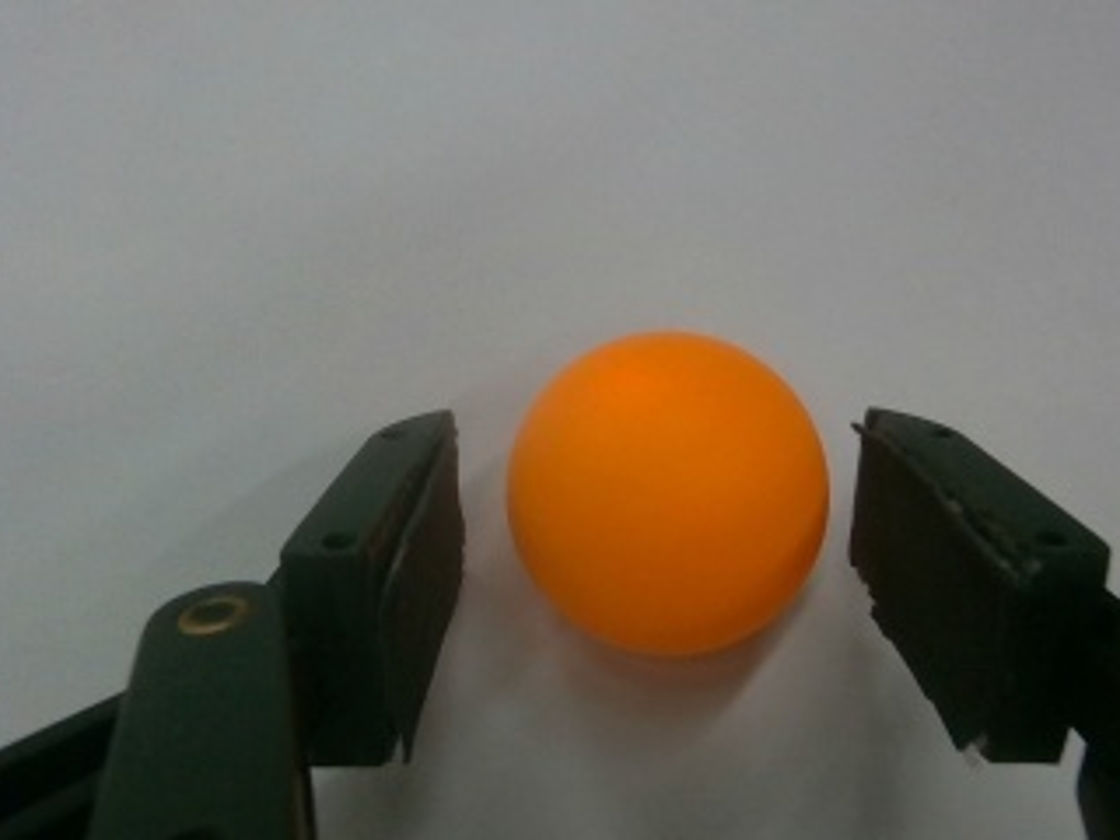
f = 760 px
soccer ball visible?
no
